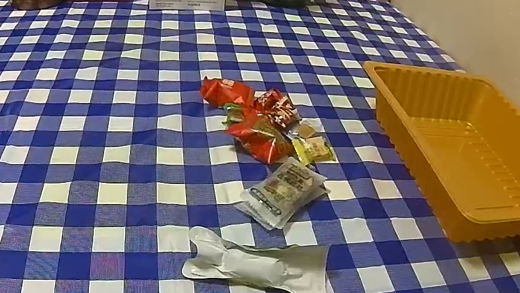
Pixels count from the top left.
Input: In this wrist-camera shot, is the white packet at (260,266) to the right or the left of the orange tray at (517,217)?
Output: left
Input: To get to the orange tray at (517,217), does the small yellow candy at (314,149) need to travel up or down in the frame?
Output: down
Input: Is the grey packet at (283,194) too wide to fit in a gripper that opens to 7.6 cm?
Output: no
